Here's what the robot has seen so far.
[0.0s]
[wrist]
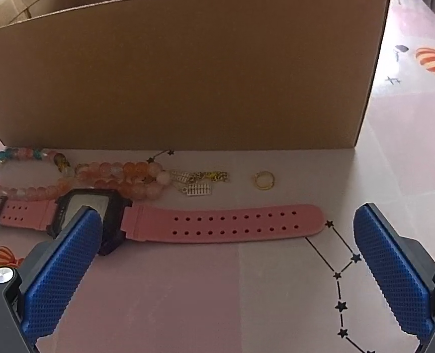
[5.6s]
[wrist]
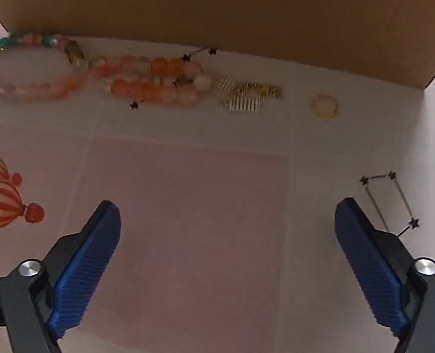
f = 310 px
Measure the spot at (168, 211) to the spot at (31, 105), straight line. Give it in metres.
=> 0.113m
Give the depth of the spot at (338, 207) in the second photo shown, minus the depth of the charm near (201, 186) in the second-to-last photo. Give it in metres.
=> -0.065m
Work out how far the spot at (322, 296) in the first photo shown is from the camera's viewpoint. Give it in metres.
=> 0.133m
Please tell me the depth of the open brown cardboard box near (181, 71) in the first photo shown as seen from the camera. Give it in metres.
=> 0.156m
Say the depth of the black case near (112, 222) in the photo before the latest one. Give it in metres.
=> 0.164m
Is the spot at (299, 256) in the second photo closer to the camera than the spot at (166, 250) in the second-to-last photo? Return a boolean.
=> True
